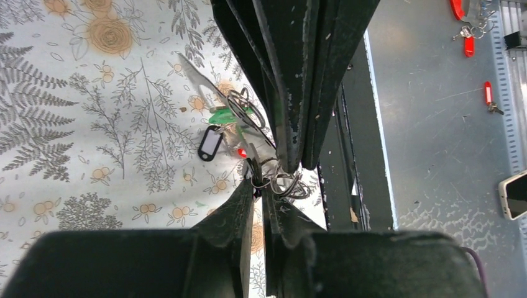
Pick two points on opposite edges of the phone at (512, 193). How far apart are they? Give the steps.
Actual size ≈ 8.9 cm
Edges: (512, 176), (512, 220)
Size in pixels = 220 − 176 = 44 px
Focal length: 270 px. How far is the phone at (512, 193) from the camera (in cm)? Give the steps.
Depth = focal length × actual size ÷ size in pixels = 270 × 8.9 ÷ 44 = 54.6 cm
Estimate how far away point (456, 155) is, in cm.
49.6
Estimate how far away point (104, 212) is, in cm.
28.5
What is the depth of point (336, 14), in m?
0.070
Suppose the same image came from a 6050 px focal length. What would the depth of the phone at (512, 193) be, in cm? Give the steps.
Depth = focal length × actual size ÷ size in pixels = 6050 × 8.9 ÷ 44 = 1223.8 cm
